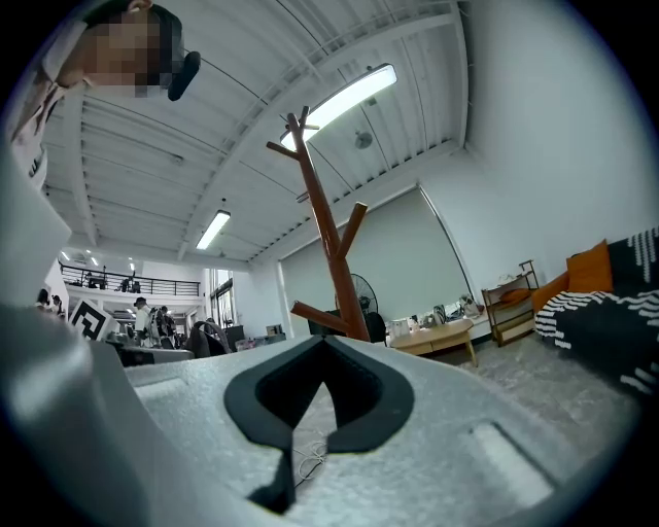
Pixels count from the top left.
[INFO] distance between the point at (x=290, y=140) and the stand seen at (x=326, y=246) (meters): 1.47
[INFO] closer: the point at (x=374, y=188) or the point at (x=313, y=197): point at (x=313, y=197)
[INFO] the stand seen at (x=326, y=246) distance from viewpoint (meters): 0.27
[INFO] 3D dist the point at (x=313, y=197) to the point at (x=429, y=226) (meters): 2.50
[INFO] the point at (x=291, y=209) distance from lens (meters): 2.72
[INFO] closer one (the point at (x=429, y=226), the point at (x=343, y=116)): point at (x=343, y=116)
